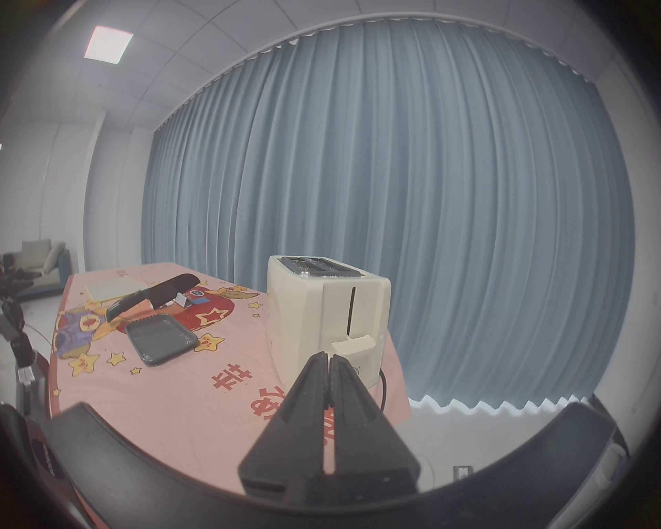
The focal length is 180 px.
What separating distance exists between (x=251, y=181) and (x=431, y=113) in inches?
47.69

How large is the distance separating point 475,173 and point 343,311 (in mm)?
1002

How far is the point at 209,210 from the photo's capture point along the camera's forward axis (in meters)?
1.37

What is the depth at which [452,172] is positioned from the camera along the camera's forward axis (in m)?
0.73

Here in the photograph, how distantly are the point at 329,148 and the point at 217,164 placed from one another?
1.08m

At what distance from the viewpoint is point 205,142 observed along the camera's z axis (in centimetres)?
135.5

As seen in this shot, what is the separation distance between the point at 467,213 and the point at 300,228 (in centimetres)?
91.6

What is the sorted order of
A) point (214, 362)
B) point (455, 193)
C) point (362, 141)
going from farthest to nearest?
point (362, 141) → point (455, 193) → point (214, 362)

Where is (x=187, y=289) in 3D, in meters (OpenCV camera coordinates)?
(-0.411, 0.071, 0.424)

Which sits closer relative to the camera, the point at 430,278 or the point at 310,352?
the point at 310,352

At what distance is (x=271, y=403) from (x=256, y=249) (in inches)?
44.86

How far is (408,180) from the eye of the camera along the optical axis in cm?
81.4

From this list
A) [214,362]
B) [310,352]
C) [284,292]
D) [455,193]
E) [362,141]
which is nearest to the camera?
[310,352]

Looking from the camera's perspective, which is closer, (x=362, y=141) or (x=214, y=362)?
(x=214, y=362)

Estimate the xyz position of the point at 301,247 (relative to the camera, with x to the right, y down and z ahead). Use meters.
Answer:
(-0.177, -0.104, 1.074)

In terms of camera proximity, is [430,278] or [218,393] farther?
[430,278]

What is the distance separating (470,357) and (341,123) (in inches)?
61.84

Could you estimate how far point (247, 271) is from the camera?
1.25 m

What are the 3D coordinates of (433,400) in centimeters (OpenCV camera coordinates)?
(68.8, 91.5, 91.9)

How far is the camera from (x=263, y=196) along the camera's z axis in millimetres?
1123

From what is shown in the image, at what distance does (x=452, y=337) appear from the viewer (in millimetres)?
827

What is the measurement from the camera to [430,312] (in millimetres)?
855

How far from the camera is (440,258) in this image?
0.81 meters
